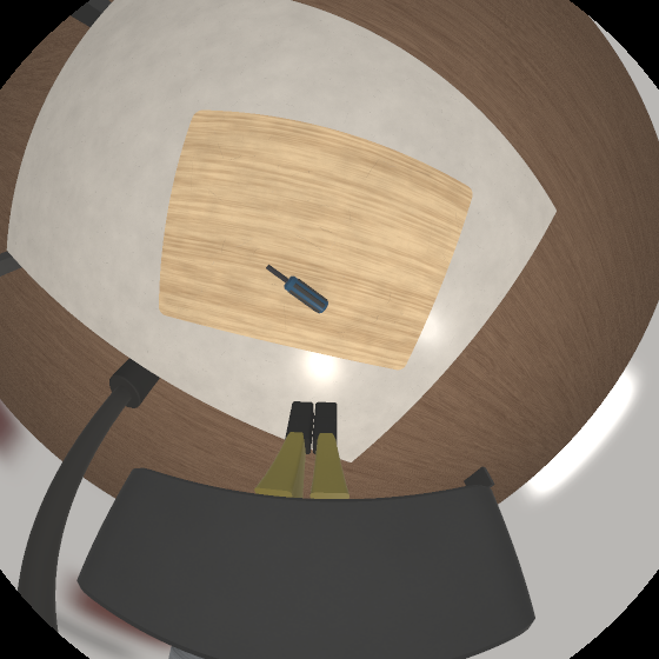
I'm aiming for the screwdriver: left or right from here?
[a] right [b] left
b
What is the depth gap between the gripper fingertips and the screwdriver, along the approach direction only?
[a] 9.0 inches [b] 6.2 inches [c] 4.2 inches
a
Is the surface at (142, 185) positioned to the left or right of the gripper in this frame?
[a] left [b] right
a
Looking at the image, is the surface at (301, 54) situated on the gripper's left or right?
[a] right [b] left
b
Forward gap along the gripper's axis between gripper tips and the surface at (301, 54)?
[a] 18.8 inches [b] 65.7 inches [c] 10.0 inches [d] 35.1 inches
c
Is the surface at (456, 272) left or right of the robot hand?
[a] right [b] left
a
